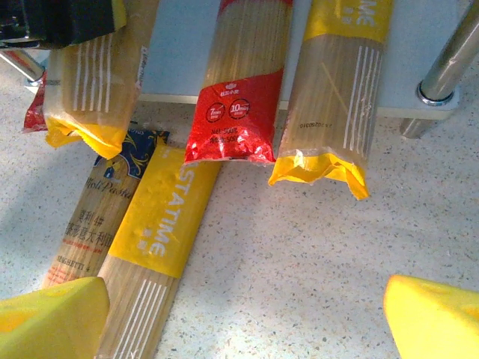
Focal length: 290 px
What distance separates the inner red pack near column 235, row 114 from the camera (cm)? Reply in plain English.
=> The z-distance from the camera to the inner red pack near column 235, row 114 is 25.8 centimetres.
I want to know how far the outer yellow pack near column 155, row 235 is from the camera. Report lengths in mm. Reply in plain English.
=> The outer yellow pack near column 155, row 235 appears at a camera distance of 308 millimetres.
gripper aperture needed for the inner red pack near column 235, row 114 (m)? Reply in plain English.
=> The real width of the inner red pack near column 235, row 114 is roughly 0.077 metres.
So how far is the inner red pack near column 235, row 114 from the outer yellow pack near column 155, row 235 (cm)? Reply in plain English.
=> The inner red pack near column 235, row 114 and the outer yellow pack near column 155, row 235 are 15.3 centimetres apart.
